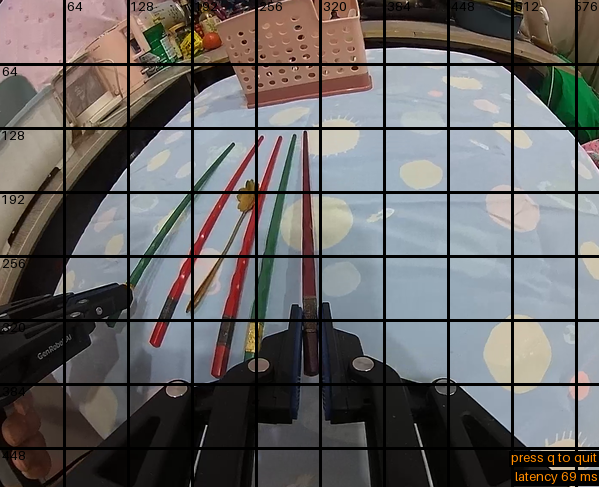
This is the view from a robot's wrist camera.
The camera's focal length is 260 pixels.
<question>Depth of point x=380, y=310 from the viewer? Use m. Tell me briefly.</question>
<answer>The estimated depth of point x=380, y=310 from the camera is 0.141 m.</answer>
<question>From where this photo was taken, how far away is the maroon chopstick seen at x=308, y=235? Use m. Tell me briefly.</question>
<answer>The depth of the maroon chopstick seen at x=308, y=235 is 0.173 m.</answer>
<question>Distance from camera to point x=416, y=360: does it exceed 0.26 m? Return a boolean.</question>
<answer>false</answer>
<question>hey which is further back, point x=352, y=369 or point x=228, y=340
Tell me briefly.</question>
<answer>Looking at point x=352, y=369 and point x=228, y=340, the one further back is point x=228, y=340.</answer>
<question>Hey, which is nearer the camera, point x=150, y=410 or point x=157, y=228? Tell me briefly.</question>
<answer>Between point x=150, y=410 and point x=157, y=228, the one that comes first in depth is point x=150, y=410.</answer>
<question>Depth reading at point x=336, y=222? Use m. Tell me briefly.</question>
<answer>From the lens, point x=336, y=222 is about 0.185 m away.</answer>
